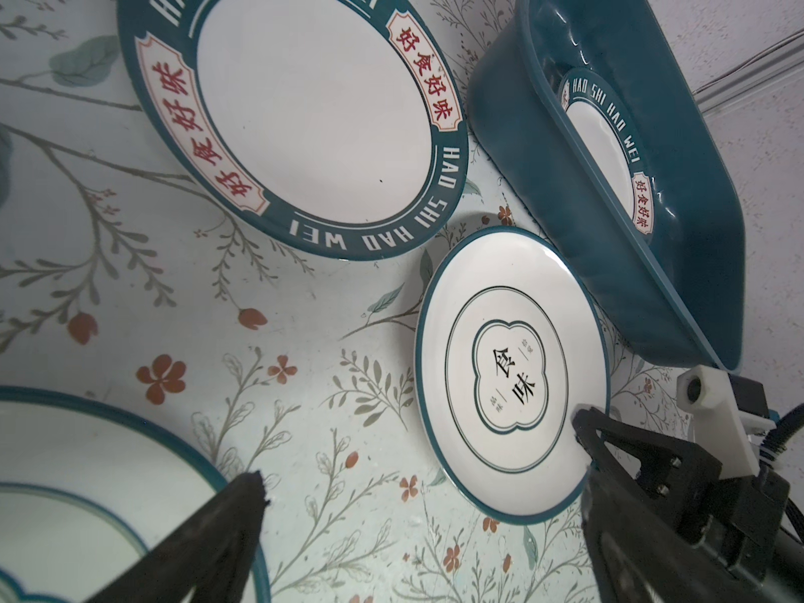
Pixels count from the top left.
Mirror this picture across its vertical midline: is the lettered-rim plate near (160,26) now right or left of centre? right
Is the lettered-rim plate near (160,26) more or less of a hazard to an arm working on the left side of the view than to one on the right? more
